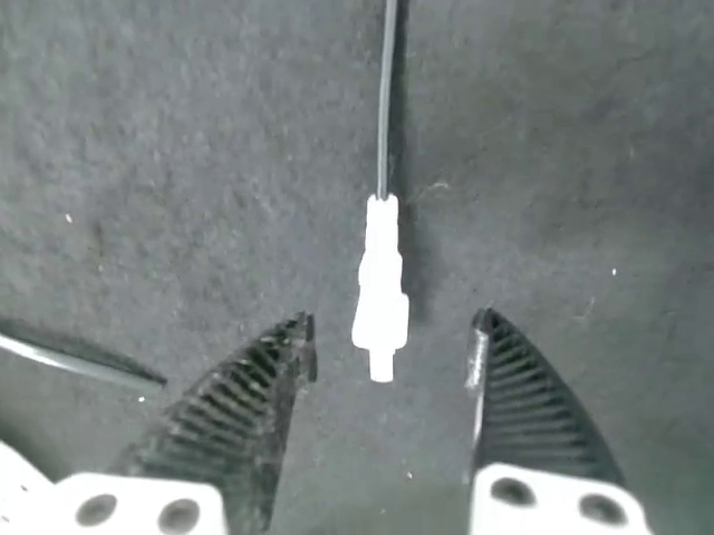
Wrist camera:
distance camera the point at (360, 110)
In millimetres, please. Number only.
122

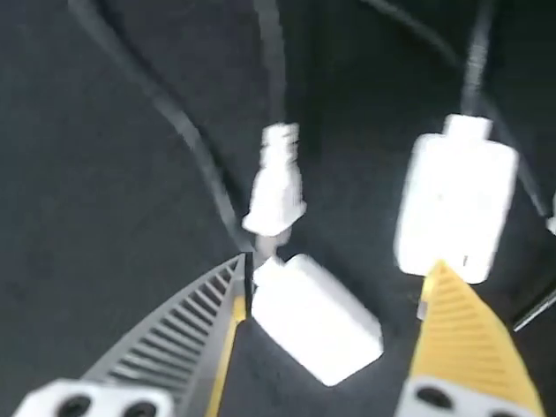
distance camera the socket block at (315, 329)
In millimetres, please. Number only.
153

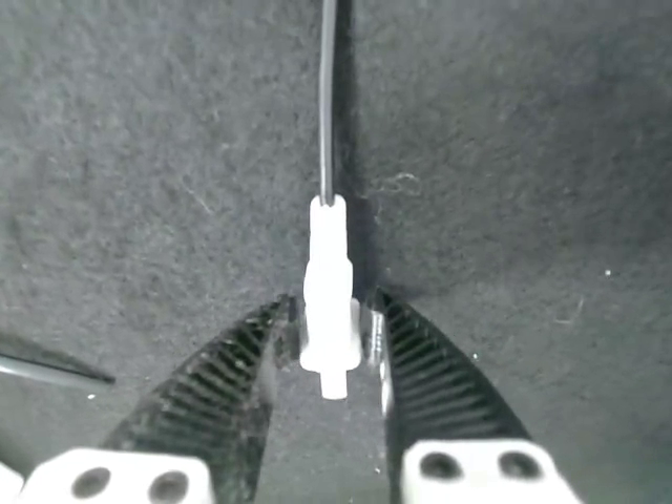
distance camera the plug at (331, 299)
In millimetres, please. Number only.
107

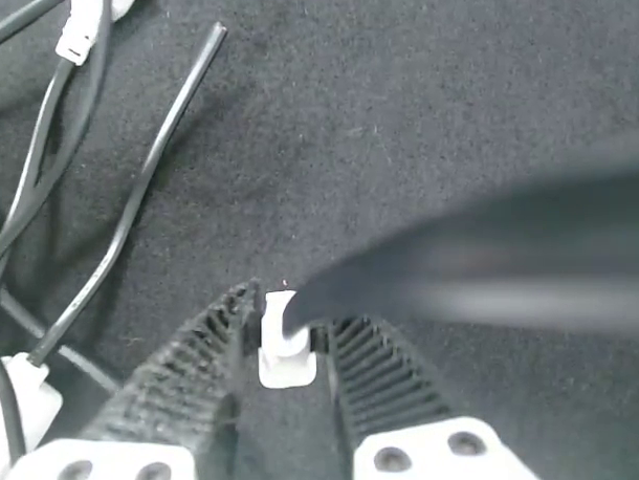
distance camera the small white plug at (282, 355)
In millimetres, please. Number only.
118

